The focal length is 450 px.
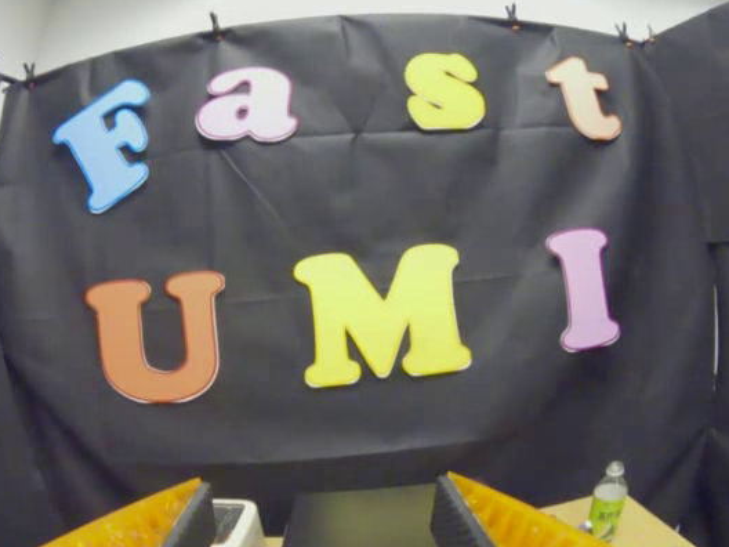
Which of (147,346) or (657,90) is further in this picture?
(657,90)

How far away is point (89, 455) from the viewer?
2.708 ft

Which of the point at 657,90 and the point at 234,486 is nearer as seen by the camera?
the point at 234,486

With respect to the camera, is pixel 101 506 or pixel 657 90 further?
pixel 657 90

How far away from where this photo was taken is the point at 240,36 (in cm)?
103.5

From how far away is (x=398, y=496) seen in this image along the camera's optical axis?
644 millimetres

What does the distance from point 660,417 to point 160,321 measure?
1310 mm

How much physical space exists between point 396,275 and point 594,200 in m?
0.573

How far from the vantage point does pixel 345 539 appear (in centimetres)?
51.1

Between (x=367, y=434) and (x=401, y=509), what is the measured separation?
0.987 ft

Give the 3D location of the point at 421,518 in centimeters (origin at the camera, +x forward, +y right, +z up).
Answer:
(56.1, 9.4, -41.2)

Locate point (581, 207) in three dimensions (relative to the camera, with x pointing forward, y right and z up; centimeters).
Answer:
(102.6, 55.5, 20.0)

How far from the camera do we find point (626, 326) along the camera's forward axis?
99.5cm

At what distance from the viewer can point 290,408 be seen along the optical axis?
896 mm

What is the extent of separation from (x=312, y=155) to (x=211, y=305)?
45.5 cm

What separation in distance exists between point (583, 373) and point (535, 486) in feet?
1.108

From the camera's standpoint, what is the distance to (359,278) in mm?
973

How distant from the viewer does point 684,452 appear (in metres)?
0.946

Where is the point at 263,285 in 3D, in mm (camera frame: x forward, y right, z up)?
(950, -220, -28)

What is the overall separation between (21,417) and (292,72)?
1243 mm

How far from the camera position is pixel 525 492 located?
901 millimetres
